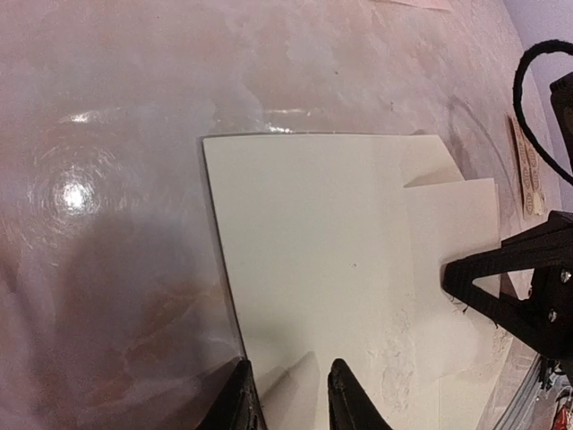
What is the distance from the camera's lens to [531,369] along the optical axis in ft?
0.96

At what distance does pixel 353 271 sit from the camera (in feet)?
0.40

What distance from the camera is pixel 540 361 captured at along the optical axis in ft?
1.05

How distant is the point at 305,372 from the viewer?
10.7cm

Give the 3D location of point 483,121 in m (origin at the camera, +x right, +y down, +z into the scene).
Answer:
(0.163, -0.079, 0.222)

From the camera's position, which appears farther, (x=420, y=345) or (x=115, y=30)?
(x=420, y=345)

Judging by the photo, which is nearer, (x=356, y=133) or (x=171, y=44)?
(x=171, y=44)

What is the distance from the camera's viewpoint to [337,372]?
82mm

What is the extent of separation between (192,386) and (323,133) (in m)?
0.10

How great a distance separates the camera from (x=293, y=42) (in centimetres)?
11.9

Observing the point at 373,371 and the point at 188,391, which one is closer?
the point at 188,391

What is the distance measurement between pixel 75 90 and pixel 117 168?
2.9 cm

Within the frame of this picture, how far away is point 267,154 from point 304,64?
46 millimetres

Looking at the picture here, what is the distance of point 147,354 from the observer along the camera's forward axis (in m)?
0.08

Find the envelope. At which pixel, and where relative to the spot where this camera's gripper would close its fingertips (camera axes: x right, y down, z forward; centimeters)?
(313,251), offset (0.8, -3.8, 1.9)

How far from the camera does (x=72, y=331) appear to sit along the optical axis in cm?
6.9

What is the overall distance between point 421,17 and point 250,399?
0.25 m

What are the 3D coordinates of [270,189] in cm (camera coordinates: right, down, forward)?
(-0.6, -0.9, 10.7)
